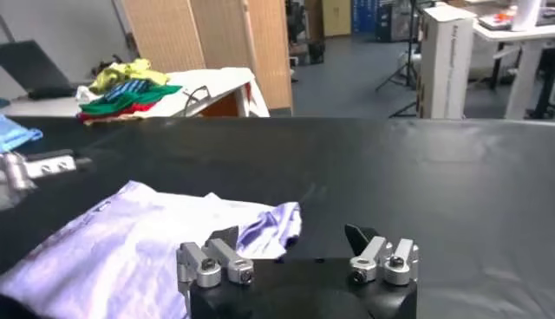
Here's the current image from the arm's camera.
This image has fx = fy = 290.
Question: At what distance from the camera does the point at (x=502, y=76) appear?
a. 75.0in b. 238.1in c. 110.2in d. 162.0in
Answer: c

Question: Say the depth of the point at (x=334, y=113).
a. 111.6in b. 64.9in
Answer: a

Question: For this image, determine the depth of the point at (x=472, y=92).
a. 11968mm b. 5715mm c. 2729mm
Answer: c

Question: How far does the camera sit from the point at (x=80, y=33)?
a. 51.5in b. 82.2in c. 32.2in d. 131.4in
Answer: d

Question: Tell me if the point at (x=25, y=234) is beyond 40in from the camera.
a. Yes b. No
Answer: b

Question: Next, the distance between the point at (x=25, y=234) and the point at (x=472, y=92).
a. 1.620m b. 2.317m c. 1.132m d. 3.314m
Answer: d

